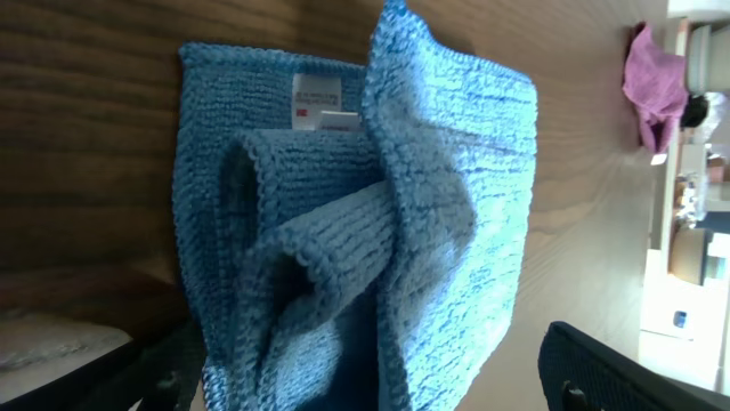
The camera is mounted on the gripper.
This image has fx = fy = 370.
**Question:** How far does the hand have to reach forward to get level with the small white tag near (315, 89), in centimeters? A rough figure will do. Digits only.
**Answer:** 5

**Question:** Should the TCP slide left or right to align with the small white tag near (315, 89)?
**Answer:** left

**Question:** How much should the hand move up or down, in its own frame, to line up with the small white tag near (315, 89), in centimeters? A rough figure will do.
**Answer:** up: 5

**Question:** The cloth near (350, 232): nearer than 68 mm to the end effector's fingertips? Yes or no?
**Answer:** Yes.

